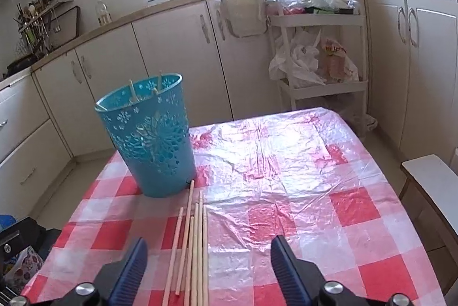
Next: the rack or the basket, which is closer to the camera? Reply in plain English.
Of the rack and the basket, nearest the camera position is the basket.
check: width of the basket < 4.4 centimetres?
no
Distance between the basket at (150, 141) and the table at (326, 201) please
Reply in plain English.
The distance of the basket from the table is about 23.7 centimetres.
